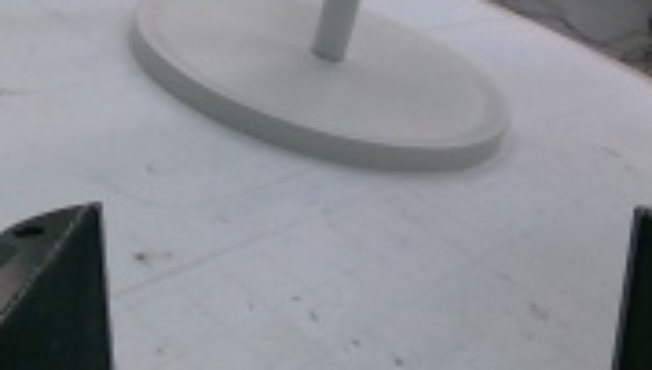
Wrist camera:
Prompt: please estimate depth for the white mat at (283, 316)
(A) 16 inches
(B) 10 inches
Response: (B) 10 inches

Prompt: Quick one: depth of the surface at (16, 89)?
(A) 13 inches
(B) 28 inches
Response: (A) 13 inches

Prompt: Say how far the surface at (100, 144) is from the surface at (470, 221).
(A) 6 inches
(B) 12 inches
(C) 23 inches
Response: (A) 6 inches

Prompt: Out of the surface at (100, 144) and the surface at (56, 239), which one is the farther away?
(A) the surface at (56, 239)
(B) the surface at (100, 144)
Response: (B) the surface at (100, 144)

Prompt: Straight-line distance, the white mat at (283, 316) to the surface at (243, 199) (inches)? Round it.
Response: 3 inches

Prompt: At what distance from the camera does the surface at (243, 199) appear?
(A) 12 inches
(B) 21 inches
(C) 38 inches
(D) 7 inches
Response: (A) 12 inches

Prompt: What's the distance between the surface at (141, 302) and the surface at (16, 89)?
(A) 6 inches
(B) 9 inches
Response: (A) 6 inches

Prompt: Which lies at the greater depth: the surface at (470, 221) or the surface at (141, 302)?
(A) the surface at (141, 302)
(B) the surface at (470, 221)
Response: (B) the surface at (470, 221)

